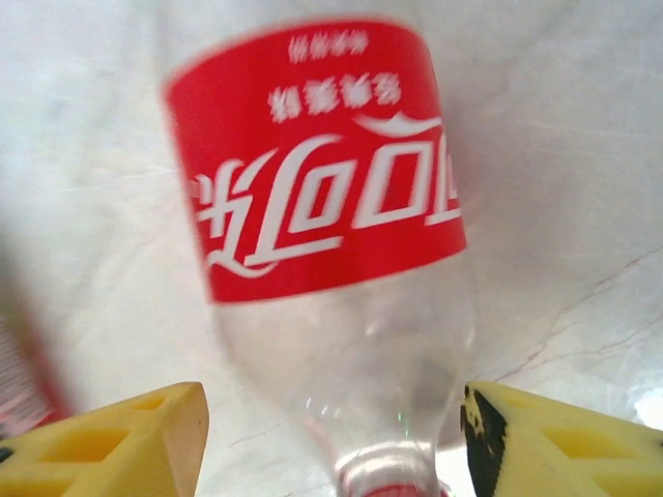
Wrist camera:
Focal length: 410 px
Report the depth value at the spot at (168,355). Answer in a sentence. It's about 175 mm away.
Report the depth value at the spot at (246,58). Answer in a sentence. It's about 76 mm away.
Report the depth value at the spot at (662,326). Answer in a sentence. It's about 103 mm away.
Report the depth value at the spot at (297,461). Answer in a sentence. It's about 155 mm away.
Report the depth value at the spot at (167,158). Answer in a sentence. It's about 159 mm away.
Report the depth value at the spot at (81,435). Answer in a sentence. It's about 70 mm away.
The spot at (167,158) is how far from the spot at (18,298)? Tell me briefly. Straight line: 131 mm.
